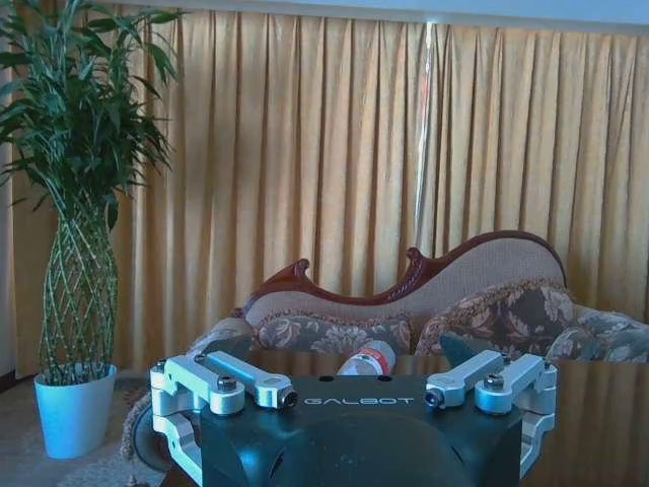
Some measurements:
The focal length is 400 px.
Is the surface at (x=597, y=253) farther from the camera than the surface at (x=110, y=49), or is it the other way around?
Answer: the surface at (x=597, y=253)
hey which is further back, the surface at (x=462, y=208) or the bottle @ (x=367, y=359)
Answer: the surface at (x=462, y=208)
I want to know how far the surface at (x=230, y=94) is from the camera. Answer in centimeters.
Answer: 248 centimeters
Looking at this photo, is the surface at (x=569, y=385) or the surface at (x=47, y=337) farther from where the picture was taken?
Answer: the surface at (x=47, y=337)
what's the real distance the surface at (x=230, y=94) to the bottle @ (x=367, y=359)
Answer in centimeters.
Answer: 225 centimeters
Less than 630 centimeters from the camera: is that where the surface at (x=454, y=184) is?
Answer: yes
